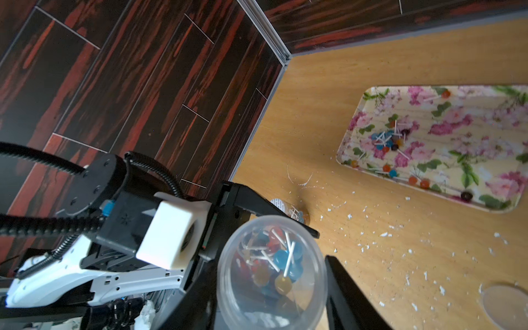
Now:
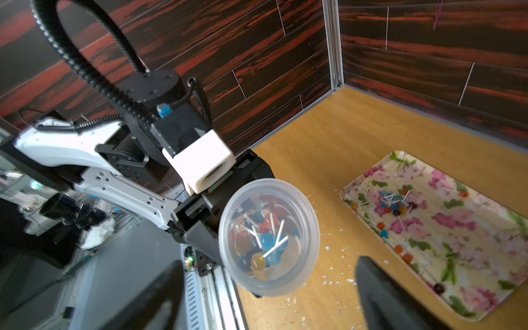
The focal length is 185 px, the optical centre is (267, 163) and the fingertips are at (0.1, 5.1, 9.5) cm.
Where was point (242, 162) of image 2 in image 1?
[222, 197]
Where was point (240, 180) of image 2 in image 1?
[228, 217]
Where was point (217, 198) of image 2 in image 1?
[214, 249]
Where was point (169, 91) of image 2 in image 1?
[111, 179]
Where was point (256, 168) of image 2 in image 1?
[237, 197]
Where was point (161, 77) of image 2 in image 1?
[100, 166]
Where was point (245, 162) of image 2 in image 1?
[225, 196]
